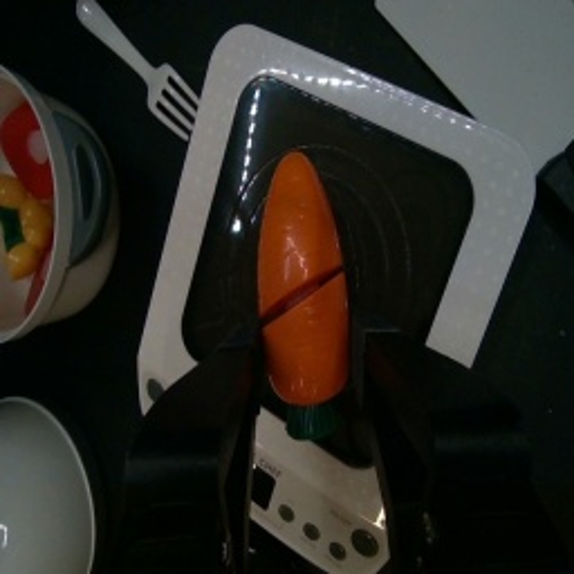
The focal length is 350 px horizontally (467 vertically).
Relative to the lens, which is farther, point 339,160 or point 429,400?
point 339,160

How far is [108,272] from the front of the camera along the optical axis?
0.652 ft

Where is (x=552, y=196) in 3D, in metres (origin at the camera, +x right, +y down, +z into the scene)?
(0.120, -0.030, 0.158)

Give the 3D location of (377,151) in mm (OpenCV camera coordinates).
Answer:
(40, -45, 157)

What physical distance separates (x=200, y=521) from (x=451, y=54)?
17.9 centimetres

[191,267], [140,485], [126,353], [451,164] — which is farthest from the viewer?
[126,353]

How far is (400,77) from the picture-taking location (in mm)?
171

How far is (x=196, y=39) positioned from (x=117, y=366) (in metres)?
0.15

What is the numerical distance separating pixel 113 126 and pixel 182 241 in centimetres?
8.2

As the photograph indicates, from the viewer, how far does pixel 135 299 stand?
21.2 cm

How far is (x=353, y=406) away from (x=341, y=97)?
0.351 ft

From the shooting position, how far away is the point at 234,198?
175mm

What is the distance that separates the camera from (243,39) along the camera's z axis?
0.548ft

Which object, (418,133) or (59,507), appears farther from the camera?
(59,507)

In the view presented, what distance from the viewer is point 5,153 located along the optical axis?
0.18 metres

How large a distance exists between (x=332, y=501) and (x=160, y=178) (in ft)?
0.53

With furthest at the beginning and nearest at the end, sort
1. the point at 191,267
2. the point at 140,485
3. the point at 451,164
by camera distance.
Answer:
the point at 191,267 → the point at 451,164 → the point at 140,485

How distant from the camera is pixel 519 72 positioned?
0.524 ft

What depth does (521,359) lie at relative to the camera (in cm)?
16.6

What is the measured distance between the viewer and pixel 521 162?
0.14 m

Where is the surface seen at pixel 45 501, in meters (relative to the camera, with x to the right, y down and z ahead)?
(-0.143, 0.095, 0.205)

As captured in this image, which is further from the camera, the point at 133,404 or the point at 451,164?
the point at 133,404

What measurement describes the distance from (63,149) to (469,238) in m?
0.18
